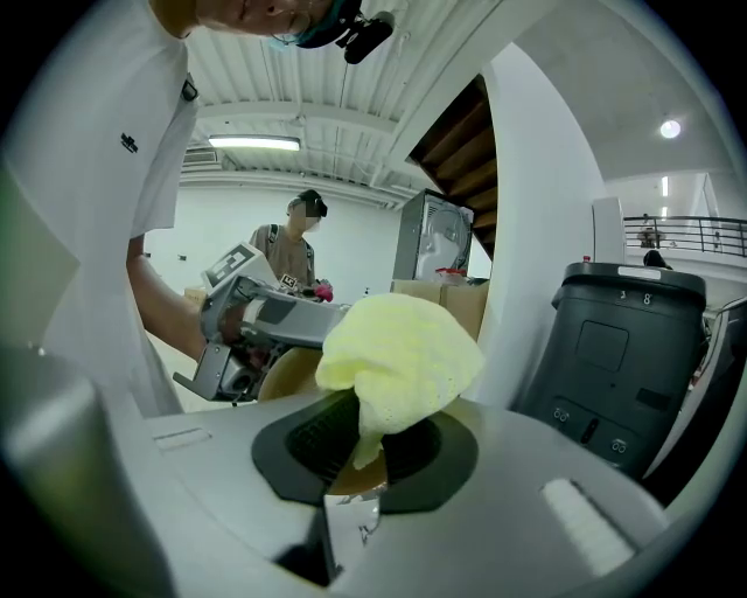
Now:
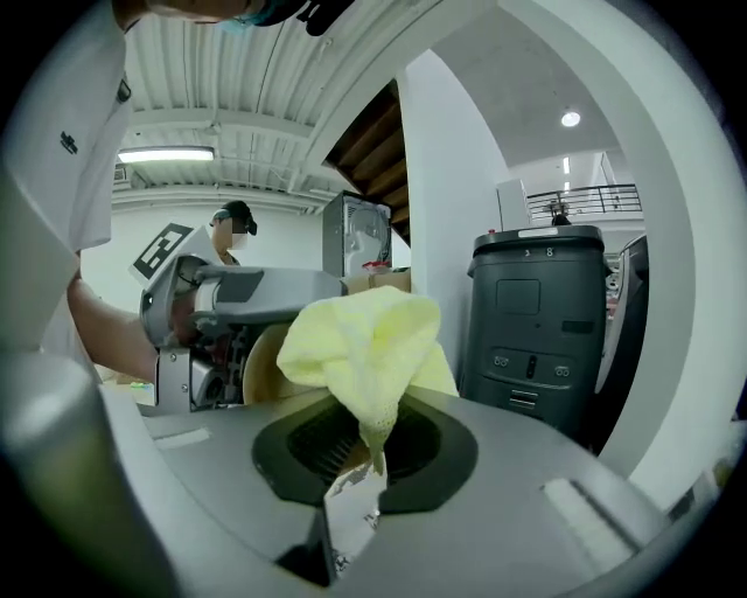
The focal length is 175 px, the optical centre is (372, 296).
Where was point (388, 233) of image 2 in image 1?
[468, 238]
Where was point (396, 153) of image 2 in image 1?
[484, 153]
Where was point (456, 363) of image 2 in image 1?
[510, 402]
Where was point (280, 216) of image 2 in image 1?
[361, 208]
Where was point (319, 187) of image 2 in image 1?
[400, 183]
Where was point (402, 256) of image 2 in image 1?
[480, 266]
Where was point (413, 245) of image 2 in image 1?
[495, 260]
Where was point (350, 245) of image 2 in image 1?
[426, 247]
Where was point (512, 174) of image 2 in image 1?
[609, 190]
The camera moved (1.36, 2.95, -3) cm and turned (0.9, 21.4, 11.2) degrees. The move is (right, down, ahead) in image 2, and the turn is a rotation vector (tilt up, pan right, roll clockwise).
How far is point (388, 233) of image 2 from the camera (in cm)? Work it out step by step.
In image 1: (468, 238)
Lens distortion: too large to triangulate
Depth by eye ≈ 173.2 cm
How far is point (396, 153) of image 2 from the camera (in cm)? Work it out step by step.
In image 1: (484, 153)
Lens distortion: too large to triangulate
Depth by eye ≈ 156.6 cm
